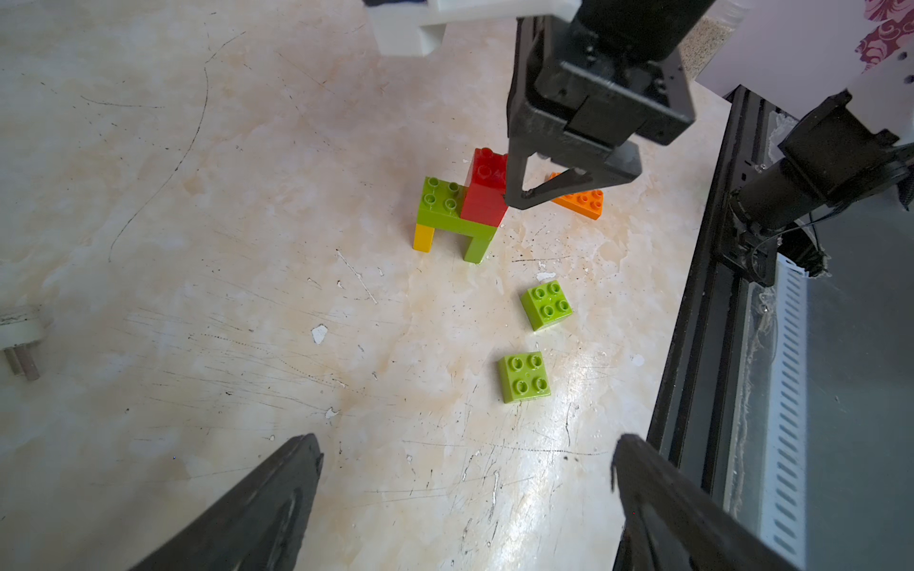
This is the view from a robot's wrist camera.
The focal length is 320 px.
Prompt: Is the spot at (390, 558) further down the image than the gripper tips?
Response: Yep.

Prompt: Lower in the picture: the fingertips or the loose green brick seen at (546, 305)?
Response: The fingertips.

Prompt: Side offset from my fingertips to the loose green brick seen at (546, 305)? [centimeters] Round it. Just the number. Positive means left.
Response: -7

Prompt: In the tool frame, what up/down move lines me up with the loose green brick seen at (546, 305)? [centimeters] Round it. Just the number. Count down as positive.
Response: 6

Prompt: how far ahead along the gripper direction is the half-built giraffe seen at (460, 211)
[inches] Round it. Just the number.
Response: 7

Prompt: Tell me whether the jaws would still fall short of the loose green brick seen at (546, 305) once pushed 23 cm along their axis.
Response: Nope.

